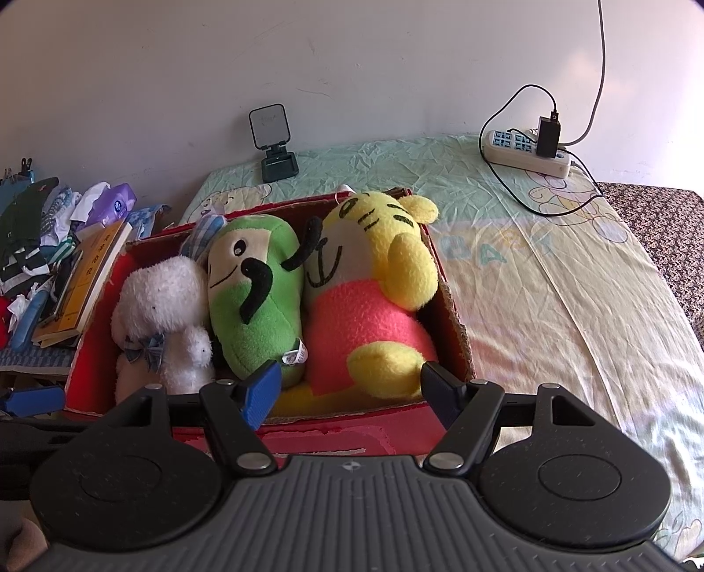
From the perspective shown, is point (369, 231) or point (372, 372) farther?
point (369, 231)

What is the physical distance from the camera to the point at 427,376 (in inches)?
4.63

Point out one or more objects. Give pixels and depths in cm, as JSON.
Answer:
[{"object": "red cardboard box", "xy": [452, 317], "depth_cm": 18.7}, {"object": "yellow-and-pink tiger", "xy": [374, 291], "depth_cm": 20.4}, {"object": "green phone stand", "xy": [273, 145], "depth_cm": 57.6}, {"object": "charger", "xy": [548, 137], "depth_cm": 45.2}]

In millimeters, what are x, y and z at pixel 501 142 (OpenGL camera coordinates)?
(276, 266, -527)

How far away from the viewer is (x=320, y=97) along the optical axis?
56.2 centimetres

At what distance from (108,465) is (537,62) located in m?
0.797

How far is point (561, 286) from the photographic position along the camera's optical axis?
1.125 feet

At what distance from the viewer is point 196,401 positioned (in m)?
0.083

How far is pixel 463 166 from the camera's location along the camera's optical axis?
538mm

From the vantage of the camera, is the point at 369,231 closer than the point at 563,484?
No

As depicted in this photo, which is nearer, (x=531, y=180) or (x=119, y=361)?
(x=119, y=361)

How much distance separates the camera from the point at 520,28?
0.434m

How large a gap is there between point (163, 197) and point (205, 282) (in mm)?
634

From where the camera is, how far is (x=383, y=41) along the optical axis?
48.1 cm

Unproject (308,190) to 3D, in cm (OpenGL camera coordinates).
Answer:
(-7.6, 16.2, -54.2)

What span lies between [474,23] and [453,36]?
2.18 inches

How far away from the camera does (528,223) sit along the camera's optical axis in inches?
16.68

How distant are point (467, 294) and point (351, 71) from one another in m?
0.468
